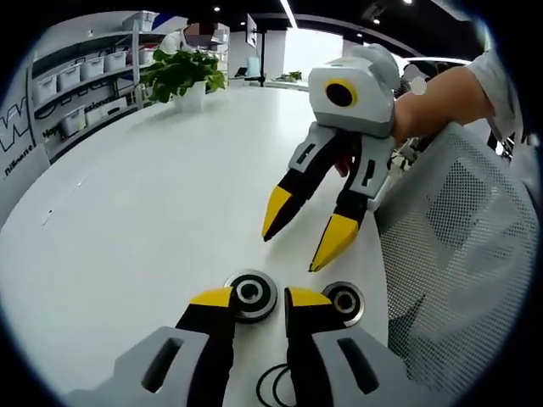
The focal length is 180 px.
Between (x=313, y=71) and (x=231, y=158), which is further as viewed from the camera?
(x=231, y=158)

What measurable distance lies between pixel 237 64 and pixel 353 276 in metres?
5.614

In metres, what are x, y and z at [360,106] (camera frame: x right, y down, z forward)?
(0.072, -0.079, 0.112)

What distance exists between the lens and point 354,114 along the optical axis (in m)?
0.124

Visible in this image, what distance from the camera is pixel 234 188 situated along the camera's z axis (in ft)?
0.806

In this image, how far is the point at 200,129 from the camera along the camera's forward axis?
0.435 m

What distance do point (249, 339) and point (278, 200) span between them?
0.397 ft

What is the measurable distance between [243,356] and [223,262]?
0.292ft

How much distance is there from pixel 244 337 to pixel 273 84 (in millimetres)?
3305

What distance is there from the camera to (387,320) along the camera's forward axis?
4.63 inches

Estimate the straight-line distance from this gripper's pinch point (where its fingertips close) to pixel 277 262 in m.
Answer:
0.051

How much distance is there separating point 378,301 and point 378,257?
56 mm

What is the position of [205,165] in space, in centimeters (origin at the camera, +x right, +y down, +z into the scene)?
(-10.6, -6.9, 28.9)

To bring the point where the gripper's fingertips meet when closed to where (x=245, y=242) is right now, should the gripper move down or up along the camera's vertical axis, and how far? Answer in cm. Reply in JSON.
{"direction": "up", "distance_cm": 2.2}

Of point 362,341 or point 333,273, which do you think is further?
point 333,273

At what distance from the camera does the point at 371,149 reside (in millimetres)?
131

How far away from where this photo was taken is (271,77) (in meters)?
4.177

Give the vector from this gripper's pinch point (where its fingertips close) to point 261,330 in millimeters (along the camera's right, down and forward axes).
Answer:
(-9, 39, 2)

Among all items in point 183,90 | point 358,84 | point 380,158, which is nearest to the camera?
point 358,84

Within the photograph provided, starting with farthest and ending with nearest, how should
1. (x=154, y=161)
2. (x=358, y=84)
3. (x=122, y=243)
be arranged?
(x=154, y=161), (x=122, y=243), (x=358, y=84)

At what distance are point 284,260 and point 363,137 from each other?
13.8 centimetres

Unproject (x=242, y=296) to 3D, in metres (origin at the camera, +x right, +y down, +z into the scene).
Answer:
(-0.019, 0.065, 0.118)

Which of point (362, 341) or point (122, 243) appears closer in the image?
point (362, 341)

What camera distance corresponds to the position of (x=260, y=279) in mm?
133

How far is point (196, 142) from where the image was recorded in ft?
1.206

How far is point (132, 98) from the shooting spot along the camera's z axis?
1657 millimetres

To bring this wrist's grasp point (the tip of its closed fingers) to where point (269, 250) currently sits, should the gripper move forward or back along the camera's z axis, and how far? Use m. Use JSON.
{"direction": "forward", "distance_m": 0.061}
